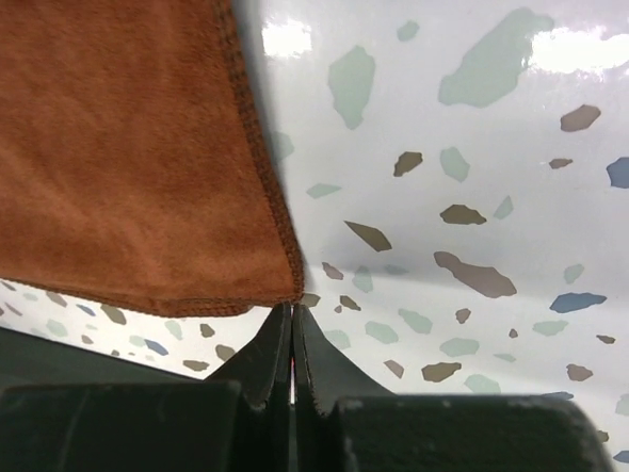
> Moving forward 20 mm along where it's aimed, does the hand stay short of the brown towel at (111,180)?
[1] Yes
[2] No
[1] Yes
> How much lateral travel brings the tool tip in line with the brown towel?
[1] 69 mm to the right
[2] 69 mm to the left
[2] 69 mm to the left
